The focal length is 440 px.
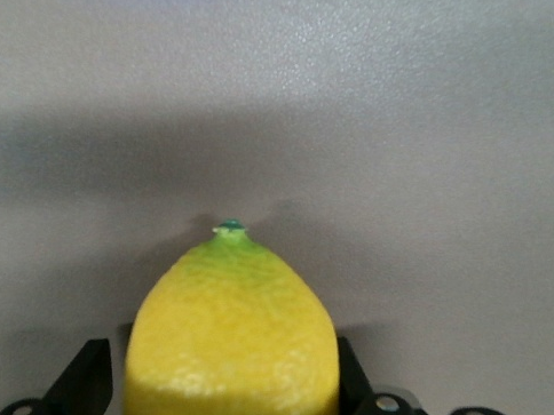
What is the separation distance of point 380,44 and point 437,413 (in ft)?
0.442

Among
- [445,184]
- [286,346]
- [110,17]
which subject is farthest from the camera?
[445,184]

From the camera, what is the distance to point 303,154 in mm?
143

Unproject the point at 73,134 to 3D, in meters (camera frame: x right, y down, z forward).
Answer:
(-0.064, -0.023, 0.135)

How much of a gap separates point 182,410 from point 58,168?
0.084 metres

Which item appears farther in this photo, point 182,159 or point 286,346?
point 182,159

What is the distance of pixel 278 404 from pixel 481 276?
0.093 m

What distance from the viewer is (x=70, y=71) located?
0.427ft

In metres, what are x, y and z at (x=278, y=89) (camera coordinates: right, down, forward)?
(0.000, -0.037, 0.137)

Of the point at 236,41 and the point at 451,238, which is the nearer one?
the point at 236,41

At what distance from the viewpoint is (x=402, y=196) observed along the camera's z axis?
149mm

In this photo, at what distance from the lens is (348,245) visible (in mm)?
152

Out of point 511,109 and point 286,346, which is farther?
point 511,109

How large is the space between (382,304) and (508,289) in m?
0.045

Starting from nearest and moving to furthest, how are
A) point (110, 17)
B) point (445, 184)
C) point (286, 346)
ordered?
point (286, 346)
point (110, 17)
point (445, 184)

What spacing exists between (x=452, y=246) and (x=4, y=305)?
6.09 inches

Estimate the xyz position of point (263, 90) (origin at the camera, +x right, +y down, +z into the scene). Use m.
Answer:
(-0.004, -0.036, 0.137)

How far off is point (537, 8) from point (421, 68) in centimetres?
3.9

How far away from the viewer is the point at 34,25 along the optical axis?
4.96 inches

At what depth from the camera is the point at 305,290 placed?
12.5cm

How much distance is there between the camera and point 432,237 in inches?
6.06

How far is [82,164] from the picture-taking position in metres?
0.137

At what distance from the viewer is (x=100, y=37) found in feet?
0.421
